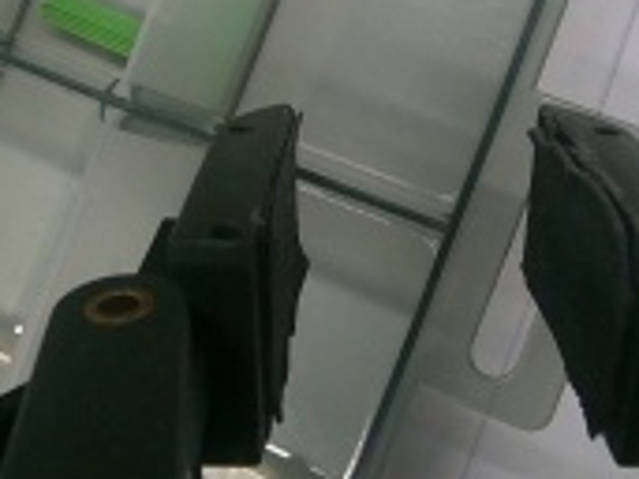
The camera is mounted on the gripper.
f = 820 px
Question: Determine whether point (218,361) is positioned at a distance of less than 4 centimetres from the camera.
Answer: no

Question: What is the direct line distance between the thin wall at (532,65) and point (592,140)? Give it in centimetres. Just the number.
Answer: 1.0

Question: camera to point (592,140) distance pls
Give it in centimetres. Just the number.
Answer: 8.7

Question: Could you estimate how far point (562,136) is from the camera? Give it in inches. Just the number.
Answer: 3.5

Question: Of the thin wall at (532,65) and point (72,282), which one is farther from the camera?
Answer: point (72,282)

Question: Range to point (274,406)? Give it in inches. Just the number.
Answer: 3.3

